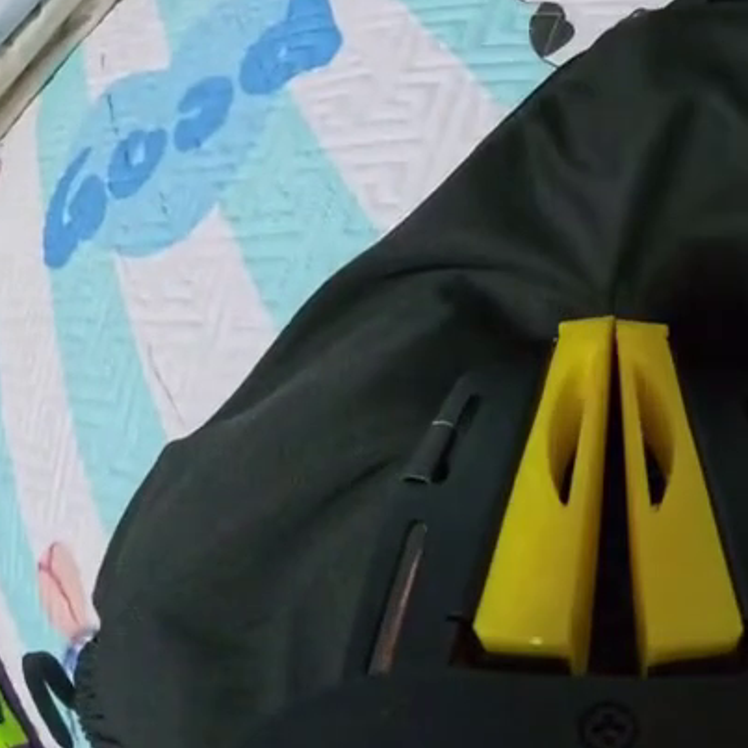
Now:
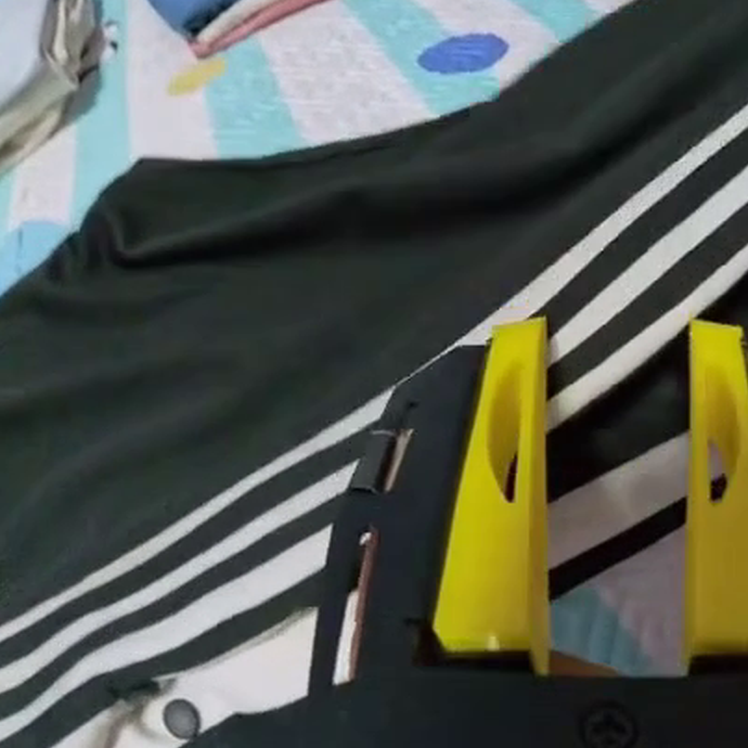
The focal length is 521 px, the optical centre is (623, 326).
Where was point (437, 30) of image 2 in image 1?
out of view
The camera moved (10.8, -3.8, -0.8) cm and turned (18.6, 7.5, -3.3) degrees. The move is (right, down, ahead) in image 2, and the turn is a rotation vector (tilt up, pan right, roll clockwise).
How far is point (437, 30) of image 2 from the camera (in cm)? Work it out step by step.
Same point in image 1: out of view, so can't triangulate
Estimated depth ≈ 45.2 cm
